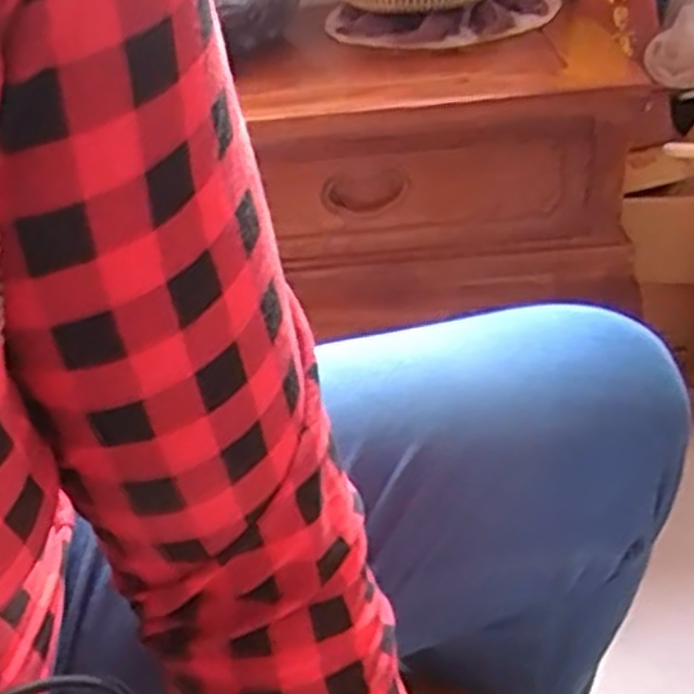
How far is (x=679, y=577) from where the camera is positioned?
1.02 meters

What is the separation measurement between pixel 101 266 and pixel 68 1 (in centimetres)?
6.0

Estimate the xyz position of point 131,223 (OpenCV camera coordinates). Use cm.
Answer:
(-5.1, -2.9, 21.8)

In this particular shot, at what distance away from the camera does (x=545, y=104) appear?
912mm

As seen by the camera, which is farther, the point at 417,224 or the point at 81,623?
the point at 417,224

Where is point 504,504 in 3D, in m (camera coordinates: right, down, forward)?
(0.073, 0.073, 0.432)

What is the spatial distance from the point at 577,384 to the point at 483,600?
0.370ft

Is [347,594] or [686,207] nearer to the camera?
[347,594]

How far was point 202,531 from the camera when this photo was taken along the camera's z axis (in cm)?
28.2

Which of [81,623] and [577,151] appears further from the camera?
[577,151]

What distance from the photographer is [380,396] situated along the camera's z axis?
1.454 feet

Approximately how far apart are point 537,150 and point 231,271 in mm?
748

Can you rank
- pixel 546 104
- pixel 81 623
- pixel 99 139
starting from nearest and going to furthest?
1. pixel 99 139
2. pixel 81 623
3. pixel 546 104

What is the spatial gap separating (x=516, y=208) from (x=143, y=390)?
79.5 centimetres

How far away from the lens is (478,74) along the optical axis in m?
0.97

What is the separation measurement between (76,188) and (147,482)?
9.4 centimetres

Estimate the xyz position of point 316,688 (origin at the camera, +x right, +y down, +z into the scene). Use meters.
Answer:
(-0.010, 0.116, 0.311)

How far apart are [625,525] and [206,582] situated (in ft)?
0.73

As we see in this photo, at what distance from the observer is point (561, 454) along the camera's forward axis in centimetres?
42.9

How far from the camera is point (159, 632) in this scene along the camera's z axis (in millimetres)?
322

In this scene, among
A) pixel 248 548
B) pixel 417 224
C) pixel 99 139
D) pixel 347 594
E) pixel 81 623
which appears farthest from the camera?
pixel 417 224

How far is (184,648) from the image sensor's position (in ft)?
1.04

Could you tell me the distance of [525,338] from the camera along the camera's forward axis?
0.45 meters
